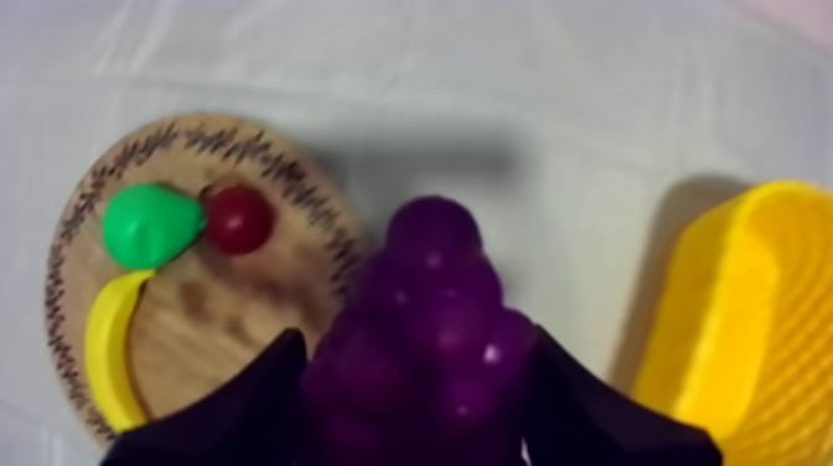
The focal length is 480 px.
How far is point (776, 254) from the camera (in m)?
0.34
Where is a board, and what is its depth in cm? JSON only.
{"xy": [221, 301], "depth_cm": 33.5}
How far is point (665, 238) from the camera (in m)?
0.34
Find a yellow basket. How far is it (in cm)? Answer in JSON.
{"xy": [735, 372], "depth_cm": 34.0}
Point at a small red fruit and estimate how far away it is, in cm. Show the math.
Location: (241, 216)
Edges: (239, 255), (242, 186)
Apparent span = √((242 − 239)² + (255 − 186)²) = 69 px
True span ≈ 4.6 cm
Depth = focal length × true span / apparent span = 480 × 4.6 / 69 = 32.0 cm
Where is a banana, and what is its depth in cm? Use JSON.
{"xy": [108, 321], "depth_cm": 30.5}
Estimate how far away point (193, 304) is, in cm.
33.5
